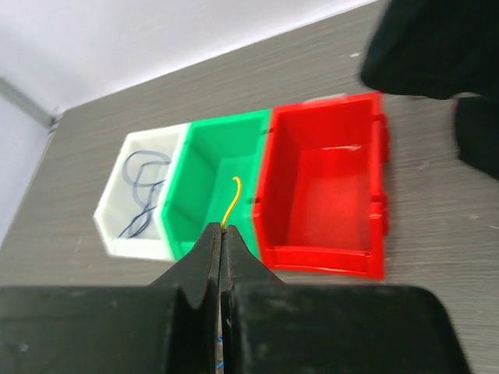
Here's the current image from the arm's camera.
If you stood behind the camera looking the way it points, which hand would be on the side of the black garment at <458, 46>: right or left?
Right
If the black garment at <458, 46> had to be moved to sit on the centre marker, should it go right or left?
Left
